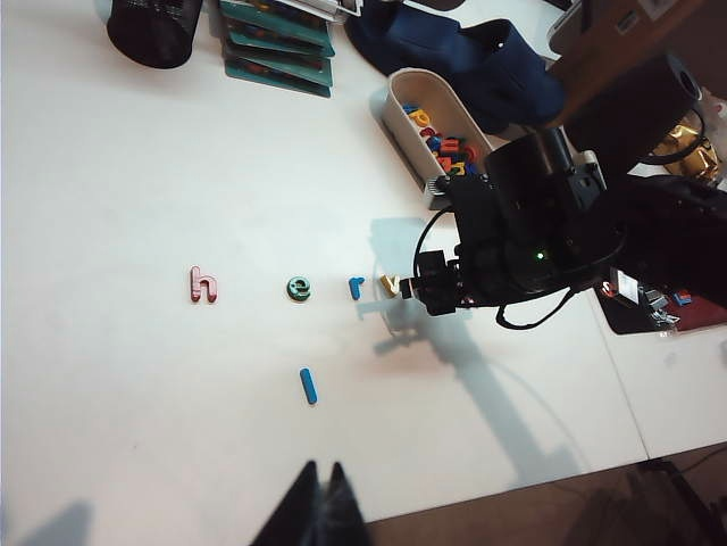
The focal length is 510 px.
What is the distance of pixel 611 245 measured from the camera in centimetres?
32.4

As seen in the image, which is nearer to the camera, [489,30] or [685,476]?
[489,30]

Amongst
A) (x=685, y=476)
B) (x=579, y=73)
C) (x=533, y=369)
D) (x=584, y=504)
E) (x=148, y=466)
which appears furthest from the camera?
(x=685, y=476)

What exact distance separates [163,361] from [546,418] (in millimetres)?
405

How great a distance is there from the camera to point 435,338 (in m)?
0.55

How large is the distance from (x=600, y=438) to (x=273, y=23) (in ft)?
1.99

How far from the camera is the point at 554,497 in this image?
4.714 ft

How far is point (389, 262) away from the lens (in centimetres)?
57.0

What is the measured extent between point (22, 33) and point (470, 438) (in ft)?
1.91

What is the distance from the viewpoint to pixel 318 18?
0.63 metres

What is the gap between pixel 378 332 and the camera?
0.52 metres

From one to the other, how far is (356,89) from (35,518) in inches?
22.14

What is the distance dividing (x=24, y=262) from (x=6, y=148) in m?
0.11

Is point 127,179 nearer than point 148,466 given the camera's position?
No

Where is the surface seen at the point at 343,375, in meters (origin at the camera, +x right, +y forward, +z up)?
(-0.028, 0.482, -0.095)

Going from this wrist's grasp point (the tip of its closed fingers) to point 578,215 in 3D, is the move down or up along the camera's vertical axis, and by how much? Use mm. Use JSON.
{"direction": "up", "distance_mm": 78}

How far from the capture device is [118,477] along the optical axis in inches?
14.42

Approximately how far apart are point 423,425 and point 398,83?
1.373ft

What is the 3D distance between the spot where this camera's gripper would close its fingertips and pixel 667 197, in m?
0.29

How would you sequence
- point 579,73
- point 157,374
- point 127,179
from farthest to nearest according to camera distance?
point 579,73 → point 127,179 → point 157,374

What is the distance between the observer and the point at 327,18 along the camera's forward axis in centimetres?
61.8

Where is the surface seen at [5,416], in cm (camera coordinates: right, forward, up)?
(-25.0, 35.1, -9.7)

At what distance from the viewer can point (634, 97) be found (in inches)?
32.25

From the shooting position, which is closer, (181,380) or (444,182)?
(181,380)

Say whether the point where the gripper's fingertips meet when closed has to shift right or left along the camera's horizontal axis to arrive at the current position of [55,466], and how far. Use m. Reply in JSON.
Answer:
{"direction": "left", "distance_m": 0.207}

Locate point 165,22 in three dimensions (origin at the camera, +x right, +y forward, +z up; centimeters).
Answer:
(-21.0, 52.4, 25.5)

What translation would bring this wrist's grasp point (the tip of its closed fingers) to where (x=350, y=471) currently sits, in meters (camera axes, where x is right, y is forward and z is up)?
(-0.010, 0.350, -0.131)
